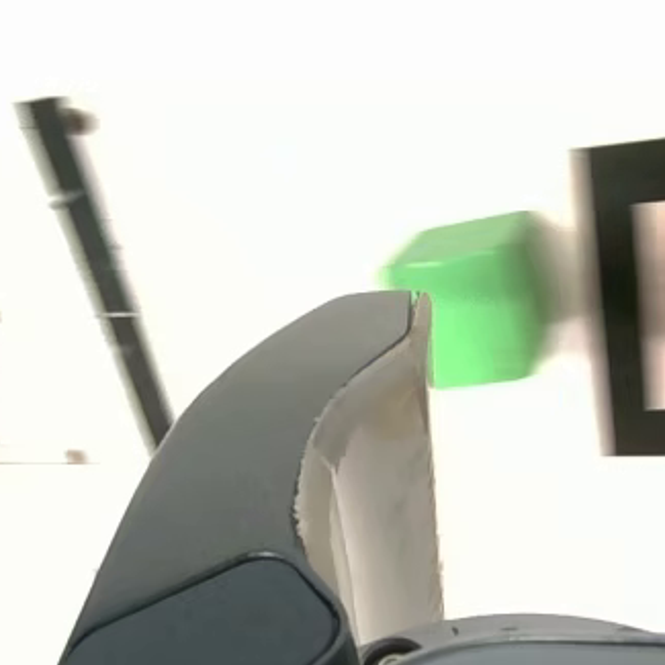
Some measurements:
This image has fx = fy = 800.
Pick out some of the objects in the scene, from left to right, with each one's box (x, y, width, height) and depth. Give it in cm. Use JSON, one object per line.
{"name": "black metal strip", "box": [18, 98, 154, 352], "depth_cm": 28.2}
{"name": "green cube", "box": [385, 213, 163, 176], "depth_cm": 22.0}

